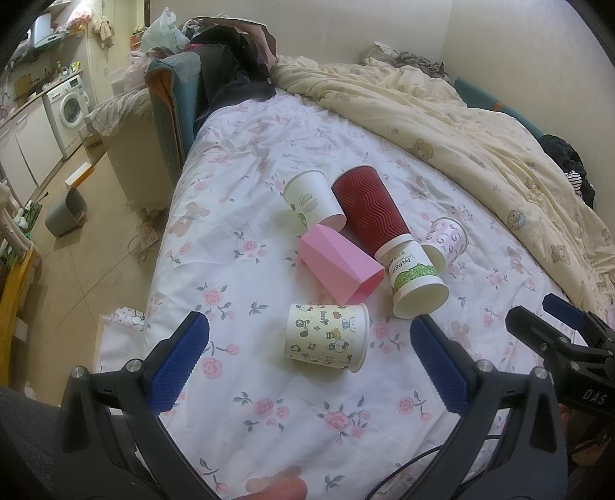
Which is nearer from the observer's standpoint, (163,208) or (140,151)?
(140,151)

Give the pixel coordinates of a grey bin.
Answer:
(65, 212)

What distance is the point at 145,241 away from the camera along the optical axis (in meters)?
0.824

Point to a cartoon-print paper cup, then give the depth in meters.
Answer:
(327,337), 0.191 meters

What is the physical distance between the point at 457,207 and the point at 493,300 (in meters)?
0.206

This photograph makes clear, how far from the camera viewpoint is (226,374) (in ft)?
0.636

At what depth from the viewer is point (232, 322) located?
23.4 cm

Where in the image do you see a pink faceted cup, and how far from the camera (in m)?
[338,262], 0.248 m

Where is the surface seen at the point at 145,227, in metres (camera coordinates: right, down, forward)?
(-0.715, -0.084, 0.858)

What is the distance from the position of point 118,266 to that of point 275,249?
874mm

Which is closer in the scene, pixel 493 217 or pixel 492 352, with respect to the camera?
pixel 492 352

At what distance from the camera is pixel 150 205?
2.716 ft

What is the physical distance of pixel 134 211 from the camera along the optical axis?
2.788ft

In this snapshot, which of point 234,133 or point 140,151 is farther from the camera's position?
point 140,151

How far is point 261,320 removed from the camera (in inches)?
9.63

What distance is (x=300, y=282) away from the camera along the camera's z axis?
11.27 inches

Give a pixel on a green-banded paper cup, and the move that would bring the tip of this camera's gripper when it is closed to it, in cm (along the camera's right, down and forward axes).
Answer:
(417, 281), offset (11.9, 0.3, 10.8)

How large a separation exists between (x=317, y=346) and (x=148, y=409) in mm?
160

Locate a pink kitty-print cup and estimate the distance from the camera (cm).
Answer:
(448, 239), 29.0 cm

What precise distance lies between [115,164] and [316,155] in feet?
2.461

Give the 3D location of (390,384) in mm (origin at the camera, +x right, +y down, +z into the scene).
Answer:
(90, 151, 218)

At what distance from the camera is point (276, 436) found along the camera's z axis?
16.4 centimetres

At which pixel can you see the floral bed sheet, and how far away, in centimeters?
(238, 435), 15.6 centimeters
